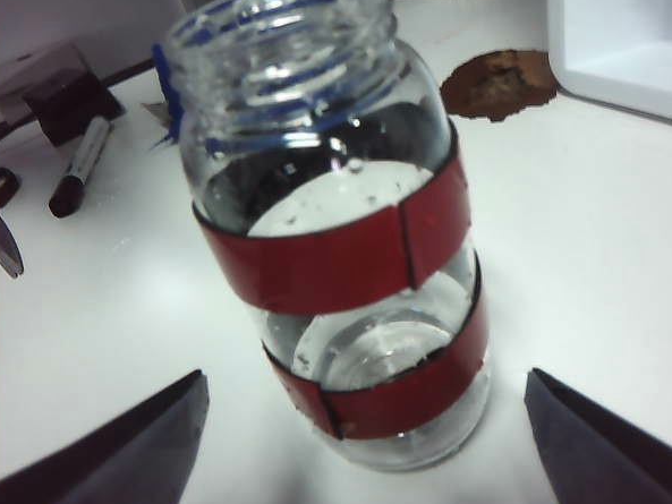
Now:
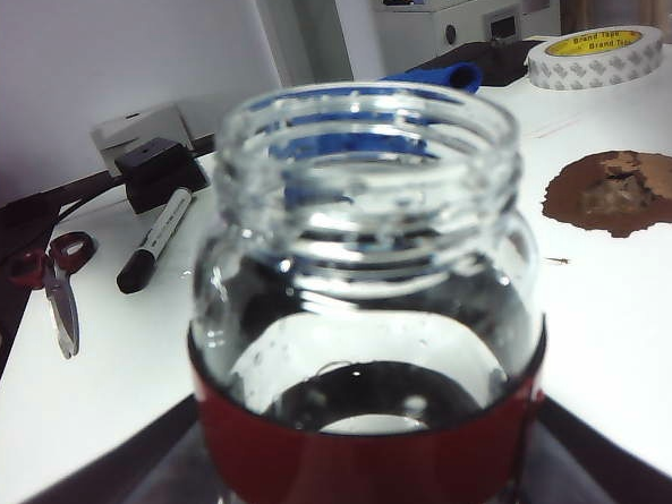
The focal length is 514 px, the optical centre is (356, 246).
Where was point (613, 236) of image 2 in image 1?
[492, 120]
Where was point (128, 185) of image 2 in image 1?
[41, 119]
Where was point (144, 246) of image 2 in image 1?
[70, 172]
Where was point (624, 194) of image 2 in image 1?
[505, 86]
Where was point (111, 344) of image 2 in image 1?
[55, 261]
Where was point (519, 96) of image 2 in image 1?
[419, 6]
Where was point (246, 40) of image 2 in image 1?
out of view
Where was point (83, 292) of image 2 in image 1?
[14, 222]
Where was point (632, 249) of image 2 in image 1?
[506, 129]
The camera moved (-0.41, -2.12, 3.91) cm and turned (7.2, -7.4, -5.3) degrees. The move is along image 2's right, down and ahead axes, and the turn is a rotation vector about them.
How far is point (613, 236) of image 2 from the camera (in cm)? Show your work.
Match in image 1: (492, 120)
Lens distortion: small
Without the rotation = (492, 120) rotated by (-7.2, 7.4, 5.3) degrees = (571, 199)
Parallax in x = 571 - 613 = -42 px
Pixels from centre = 571 - 356 = 215 px
Depth = (focal length · move right - pixels from centre · move ahead) / parallax = (514 · (-0.41) - 215 · 3.91) / (-42) = (-210.74 - 840.65) / (-42) = -1051.39 / (-42) = 25.0 cm
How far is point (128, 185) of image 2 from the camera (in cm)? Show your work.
Match in image 1: (41, 119)
Lens distortion: small
Without the rotation = (41, 119) rotated by (-7.2, 7.4, 5.3) degrees = (141, 169)
Parallax in y = 169 - 185 = -16 px
Pixels from centre = 169 - 246 = -77 px
Depth = (focal length · move down - pixels from centre · move ahead) / parallax = (514 · (-2.12) - (-77) · 3.91) / (-16) = (-1089.68 - (-301.07)) / (-16) = -788.61 / (-16) = 49.3 cm
